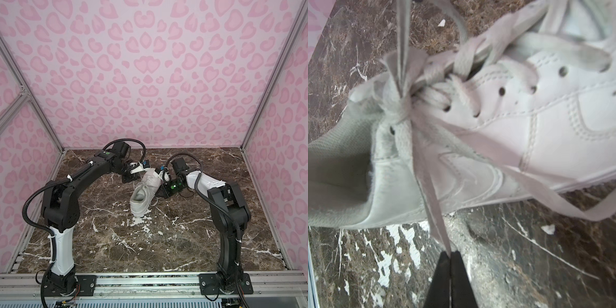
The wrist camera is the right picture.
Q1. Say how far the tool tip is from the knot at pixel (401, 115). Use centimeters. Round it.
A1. 7

